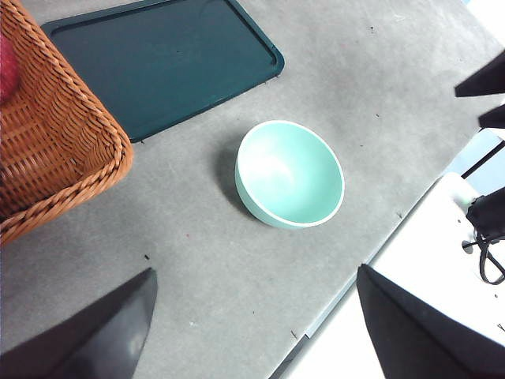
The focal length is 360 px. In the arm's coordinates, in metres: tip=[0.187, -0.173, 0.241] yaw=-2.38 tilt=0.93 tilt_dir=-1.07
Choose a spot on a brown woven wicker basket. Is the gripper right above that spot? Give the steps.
Brown woven wicker basket: at (65, 150)
Going straight down, the gripper lands at: (175, 352)
Offset right in the image ≈ -0.121 m
Offset up in the image ≈ 0.163 m
Image right, in the arm's axes = (cos(yaw), sin(yaw)) = (cos(-2.38), sin(-2.38)) = (-0.724, -0.690)
Image up, in the arm's axes = (-sin(yaw), cos(yaw)) = (0.690, -0.724)
Move = offset right × image right + offset up × image up = -0.121 × (-0.724, -0.690) + 0.163 × (0.690, -0.724) = (0.200, -0.035) m
Target = tip + move = (0.187, -0.173) + (0.200, -0.035) = (0.387, -0.208) m
Length of the move = √(0.200² + (-0.035)²) = 0.203 m
Lined up (within 0.02 m)? 0.203 ≥ 0.02, so no
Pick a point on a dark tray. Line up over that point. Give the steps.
Dark tray: at (160, 62)
Going straight down, the gripper lands at: (175, 352)
Offset right in the image ≈ -0.055 m
Offset up in the image ≈ 0.307 m
Image right, in the arm's axes = (cos(yaw), sin(yaw)) = (cos(-2.38), sin(-2.38)) = (-0.724, -0.690)
Image up, in the arm's axes = (-sin(yaw), cos(yaw)) = (0.690, -0.724)
Move = offset right × image right + offset up × image up = -0.055 × (-0.724, -0.690) + 0.307 × (0.690, -0.724) = (0.252, -0.184) m
Target = tip + move = (0.187, -0.173) + (0.252, -0.184) = (0.439, -0.357) m
Length of the move = √(0.252² + (-0.184)²) = 0.312 m
Lined up already (within 0.02 m)? 0.312 ≥ 0.02, so no
